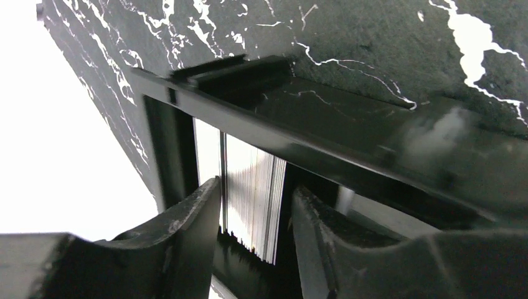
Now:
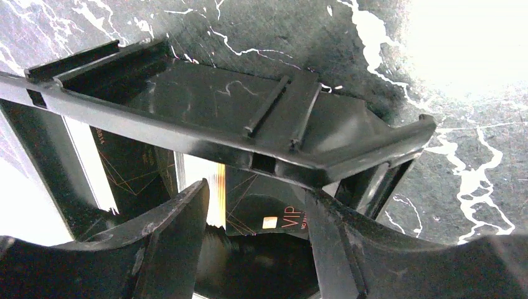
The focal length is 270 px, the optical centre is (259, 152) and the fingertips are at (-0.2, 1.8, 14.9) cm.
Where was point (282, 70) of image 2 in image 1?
[362, 82]
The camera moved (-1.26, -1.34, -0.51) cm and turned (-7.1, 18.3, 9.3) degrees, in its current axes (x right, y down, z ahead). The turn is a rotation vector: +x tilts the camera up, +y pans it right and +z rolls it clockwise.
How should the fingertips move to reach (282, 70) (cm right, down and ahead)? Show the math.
Match in image 1: (362, 82)
Lens distortion: small
Corrected for the turn = (362, 82) rotated by (7.1, -18.3, -9.3) degrees = (259, 41)
Disparity in y = 41 - 70 = -29 px
Pixels from centre = 41 - 152 = -111 px
Depth = (focal length * move down - pixels from centre * move ahead) / disparity = (270 * (-1.34) - (-111) * (-0.51)) / (-29) = (-361.8 - 56.61) / (-29) = -418.41 / (-29) = 14.4 cm
Right of the camera = (x - centre x) * depth / focal length = (282 - 259) * 14.4 / 270 = 1.2 cm
Down from the camera = (y - centre y) * depth / focal length = (70 - 152) * 14.4 / 270 = -4.4 cm
From the fingertips = (right, down, depth) - fingertips = (1.2, -4.4, 14.4) - (-0.2, 1.8, 14.9) = (1.4, -6.2, -0.5) cm
Between the fingers? no
